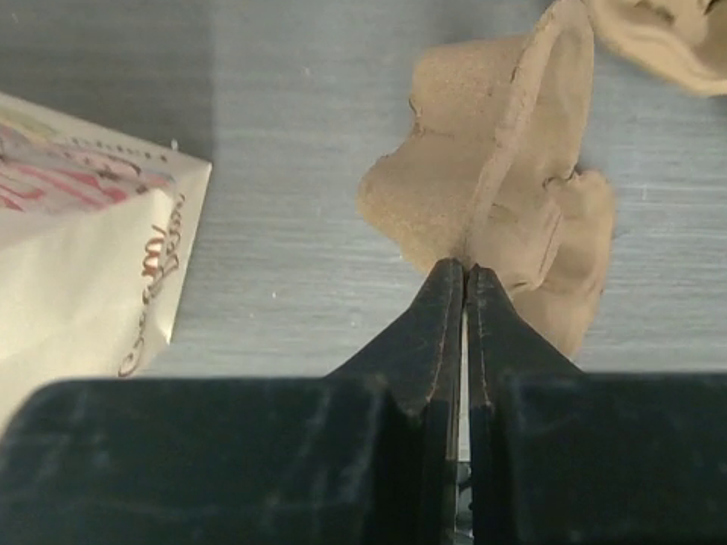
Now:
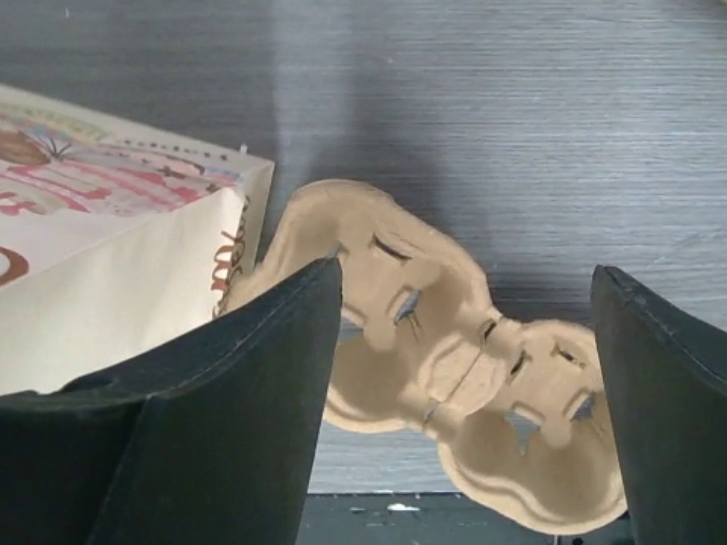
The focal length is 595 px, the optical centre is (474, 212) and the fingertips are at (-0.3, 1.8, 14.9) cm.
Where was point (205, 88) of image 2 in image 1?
[140, 91]
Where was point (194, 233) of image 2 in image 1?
[124, 229]
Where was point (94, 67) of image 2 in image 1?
[39, 67]
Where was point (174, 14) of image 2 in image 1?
[113, 21]
